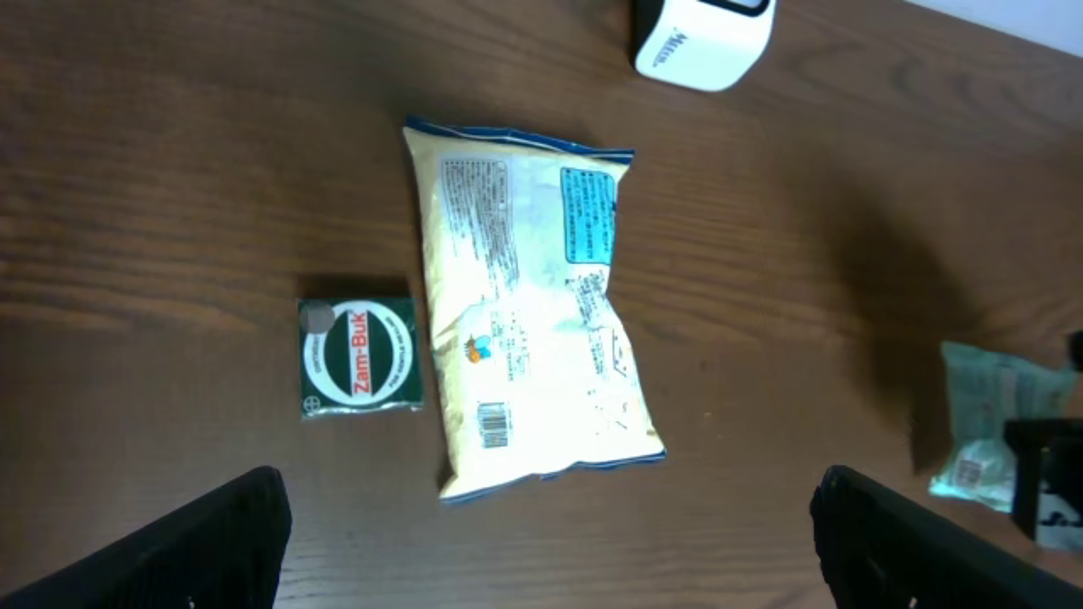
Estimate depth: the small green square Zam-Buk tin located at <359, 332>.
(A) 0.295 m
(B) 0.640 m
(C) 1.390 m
A
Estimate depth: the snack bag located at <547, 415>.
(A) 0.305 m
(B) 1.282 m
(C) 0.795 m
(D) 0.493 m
A
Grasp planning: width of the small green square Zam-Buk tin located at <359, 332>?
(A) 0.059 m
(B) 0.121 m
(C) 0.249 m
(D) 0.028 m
A
